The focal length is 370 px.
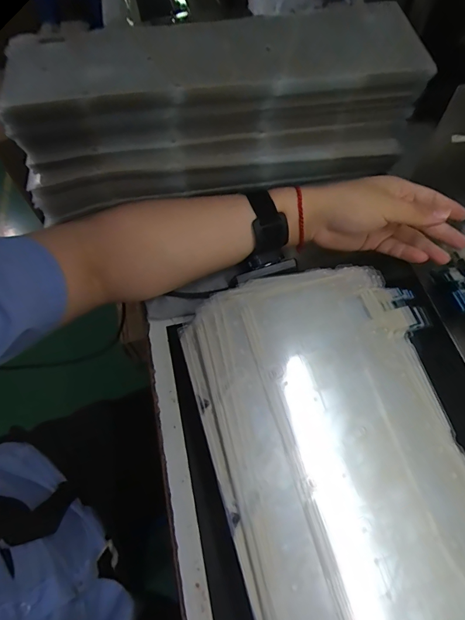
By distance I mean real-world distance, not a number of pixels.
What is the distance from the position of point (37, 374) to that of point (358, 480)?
100.5 centimetres

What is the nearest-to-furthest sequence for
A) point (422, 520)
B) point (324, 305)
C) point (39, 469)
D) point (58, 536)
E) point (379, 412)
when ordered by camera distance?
point (422, 520) < point (379, 412) < point (324, 305) < point (58, 536) < point (39, 469)

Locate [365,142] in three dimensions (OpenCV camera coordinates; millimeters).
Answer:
(166, -208, 455)

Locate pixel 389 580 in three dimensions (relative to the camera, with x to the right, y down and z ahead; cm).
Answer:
(10.5, 18.0, 25.0)

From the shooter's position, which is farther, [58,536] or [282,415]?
[58,536]

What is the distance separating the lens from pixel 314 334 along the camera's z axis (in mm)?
337

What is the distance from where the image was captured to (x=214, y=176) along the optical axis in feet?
1.441

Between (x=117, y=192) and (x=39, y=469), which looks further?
(x=39, y=469)

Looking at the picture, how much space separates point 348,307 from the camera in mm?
352

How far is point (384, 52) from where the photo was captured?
1.367ft

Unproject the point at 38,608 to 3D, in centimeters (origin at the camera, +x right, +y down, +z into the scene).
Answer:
(-18.0, 27.7, 34.6)

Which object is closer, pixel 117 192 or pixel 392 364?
pixel 392 364

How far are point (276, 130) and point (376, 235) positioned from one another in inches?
6.77

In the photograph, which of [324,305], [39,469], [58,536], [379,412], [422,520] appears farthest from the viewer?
[39,469]

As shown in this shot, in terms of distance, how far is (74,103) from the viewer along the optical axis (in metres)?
0.344

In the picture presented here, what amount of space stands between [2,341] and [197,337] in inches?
6.23

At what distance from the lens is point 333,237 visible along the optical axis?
382mm

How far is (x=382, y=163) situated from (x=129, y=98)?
1.009 feet

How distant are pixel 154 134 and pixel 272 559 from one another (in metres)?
0.407

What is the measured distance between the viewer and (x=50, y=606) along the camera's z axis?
351mm

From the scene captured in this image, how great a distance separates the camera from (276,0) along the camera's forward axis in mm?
704

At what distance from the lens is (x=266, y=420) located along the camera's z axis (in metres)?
0.305

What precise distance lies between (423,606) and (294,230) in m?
0.308
